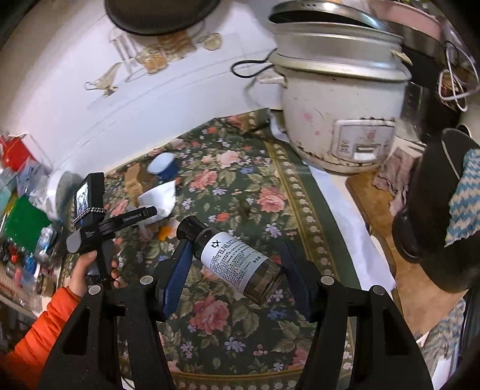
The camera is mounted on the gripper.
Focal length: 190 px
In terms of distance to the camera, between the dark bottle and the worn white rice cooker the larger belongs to the worn white rice cooker.
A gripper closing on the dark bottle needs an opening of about 2.5 cm.
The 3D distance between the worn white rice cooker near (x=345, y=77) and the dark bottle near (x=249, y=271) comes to 22.7 cm.
